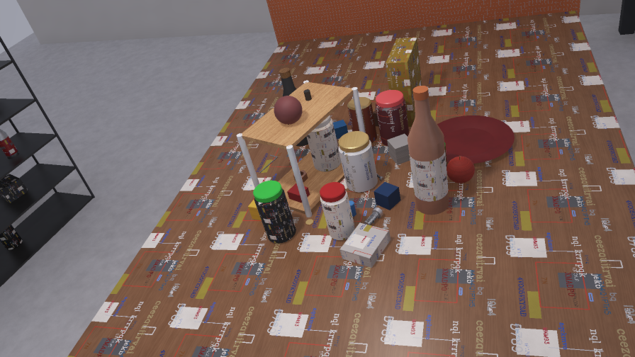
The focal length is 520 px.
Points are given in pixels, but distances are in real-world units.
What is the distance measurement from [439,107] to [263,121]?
0.567 m

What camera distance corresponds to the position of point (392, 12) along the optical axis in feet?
6.700

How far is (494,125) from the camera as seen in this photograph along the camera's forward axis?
139.9 centimetres

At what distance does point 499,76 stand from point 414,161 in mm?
678

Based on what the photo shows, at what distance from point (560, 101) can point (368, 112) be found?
1.757ft

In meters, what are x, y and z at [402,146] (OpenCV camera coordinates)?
(0.219, -0.081, 1.343)

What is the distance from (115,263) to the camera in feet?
7.693

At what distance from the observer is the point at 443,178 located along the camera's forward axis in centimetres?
114.1

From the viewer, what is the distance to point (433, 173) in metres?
1.121

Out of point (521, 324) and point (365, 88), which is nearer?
point (521, 324)

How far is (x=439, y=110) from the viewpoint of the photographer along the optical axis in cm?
154.0

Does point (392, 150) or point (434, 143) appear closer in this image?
point (434, 143)

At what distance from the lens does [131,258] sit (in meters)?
2.350

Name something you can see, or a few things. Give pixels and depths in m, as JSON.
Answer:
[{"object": "jar", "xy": [358, 161], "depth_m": 1.246}, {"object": "bottle", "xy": [427, 158], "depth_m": 1.098}, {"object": "block", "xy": [295, 194], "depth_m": 1.301}]

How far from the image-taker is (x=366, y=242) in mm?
1121

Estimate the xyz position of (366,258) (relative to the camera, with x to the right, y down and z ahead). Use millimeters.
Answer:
(102, 165, 1088)

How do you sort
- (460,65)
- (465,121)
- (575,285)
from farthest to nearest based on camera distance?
(460,65), (465,121), (575,285)

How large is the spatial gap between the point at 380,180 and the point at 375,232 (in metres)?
0.220
